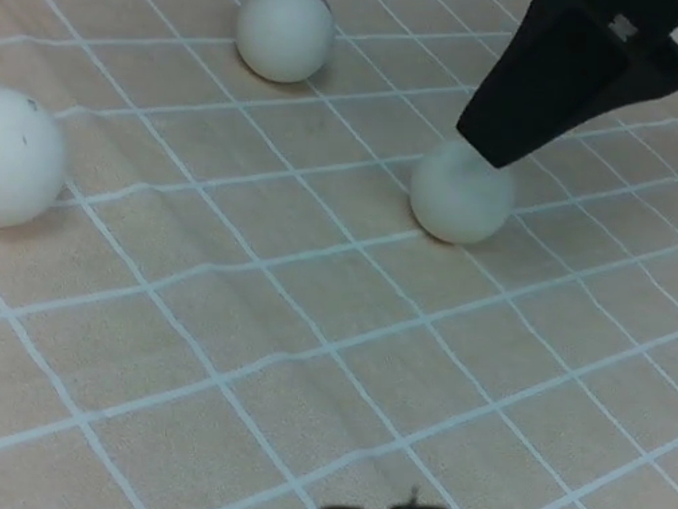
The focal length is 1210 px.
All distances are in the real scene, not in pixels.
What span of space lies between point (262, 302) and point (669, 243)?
239mm

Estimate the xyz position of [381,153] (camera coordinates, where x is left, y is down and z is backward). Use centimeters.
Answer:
(-1.7, -4.0, -48.5)

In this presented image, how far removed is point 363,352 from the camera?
38.6cm

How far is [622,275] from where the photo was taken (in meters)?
0.503

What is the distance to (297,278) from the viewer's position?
1.308ft

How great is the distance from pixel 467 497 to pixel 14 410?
13.5 cm

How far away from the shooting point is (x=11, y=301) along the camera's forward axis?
1.089 feet

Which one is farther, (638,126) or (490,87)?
(638,126)

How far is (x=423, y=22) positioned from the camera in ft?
1.965

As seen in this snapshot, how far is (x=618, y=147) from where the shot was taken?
1.960 ft

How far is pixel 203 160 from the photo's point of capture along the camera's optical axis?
0.425m

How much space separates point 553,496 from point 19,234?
0.181 metres

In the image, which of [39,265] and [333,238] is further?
[333,238]

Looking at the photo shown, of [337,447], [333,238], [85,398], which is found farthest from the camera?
[333,238]

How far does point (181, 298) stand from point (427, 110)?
7.98 inches

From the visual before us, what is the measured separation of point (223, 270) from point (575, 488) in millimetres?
132

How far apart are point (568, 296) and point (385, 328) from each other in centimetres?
10.3

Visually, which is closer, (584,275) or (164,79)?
(164,79)

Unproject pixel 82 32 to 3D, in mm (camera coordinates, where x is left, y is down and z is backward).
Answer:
(94, -81, -449)

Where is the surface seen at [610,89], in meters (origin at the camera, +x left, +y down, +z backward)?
(-0.080, -0.049, -0.359)

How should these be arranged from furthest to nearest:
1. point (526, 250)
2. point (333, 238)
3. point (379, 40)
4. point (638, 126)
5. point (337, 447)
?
point (638, 126) > point (379, 40) > point (526, 250) > point (333, 238) > point (337, 447)

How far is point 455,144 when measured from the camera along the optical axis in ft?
1.476

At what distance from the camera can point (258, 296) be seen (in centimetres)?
38.3
